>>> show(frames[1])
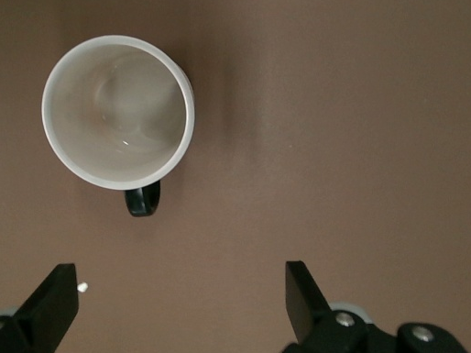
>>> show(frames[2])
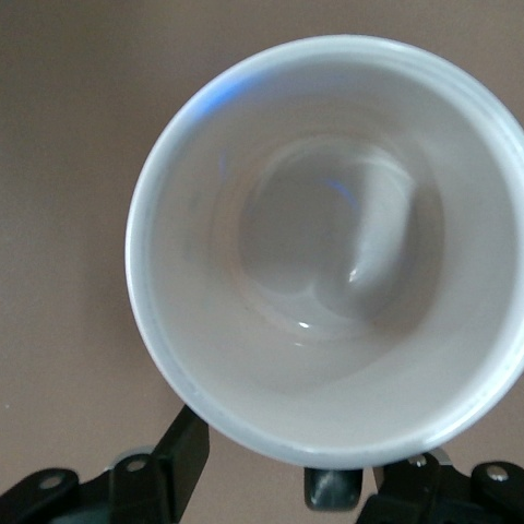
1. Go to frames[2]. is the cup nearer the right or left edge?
right
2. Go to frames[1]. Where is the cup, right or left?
left
